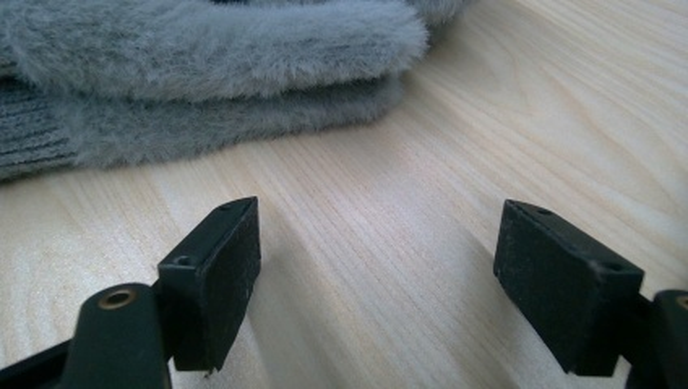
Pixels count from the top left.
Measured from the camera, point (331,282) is 10.4 cm away.
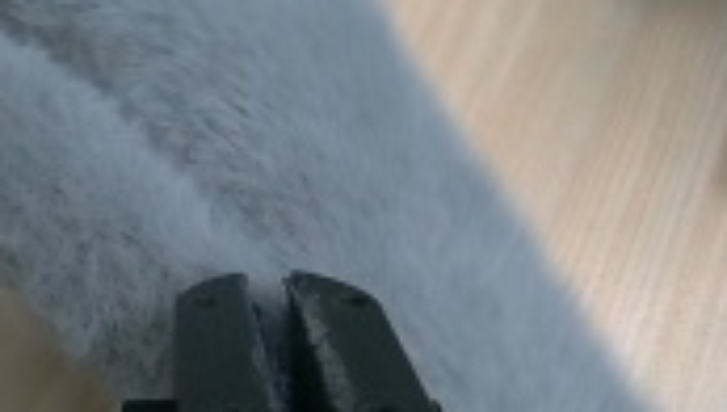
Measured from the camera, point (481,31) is 23.6 cm away.
